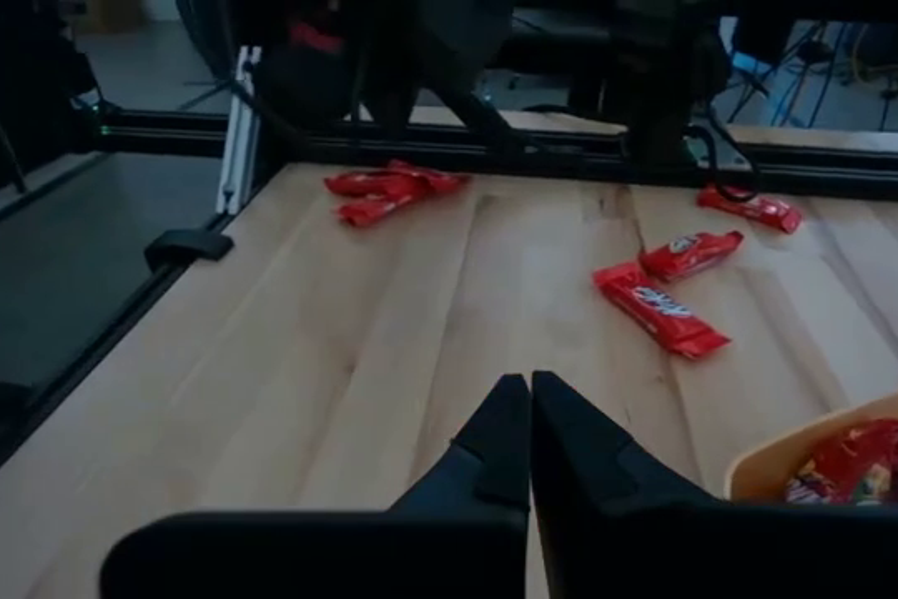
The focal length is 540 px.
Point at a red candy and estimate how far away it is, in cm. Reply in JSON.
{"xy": [680, 331], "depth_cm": 32.4}
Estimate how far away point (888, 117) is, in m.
3.063
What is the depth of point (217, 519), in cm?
3.6
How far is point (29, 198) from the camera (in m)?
2.183
